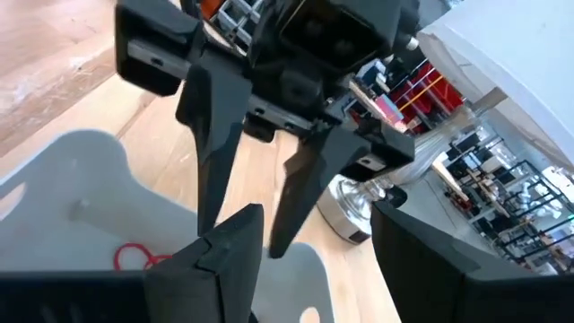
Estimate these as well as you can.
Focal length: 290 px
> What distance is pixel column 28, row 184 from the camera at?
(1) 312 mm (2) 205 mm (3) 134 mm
(3)
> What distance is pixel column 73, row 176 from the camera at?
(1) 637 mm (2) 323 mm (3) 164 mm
(3)
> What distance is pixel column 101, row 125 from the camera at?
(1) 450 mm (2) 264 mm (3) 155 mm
(2)
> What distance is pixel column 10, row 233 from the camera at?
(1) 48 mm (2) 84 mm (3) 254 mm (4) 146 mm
(4)
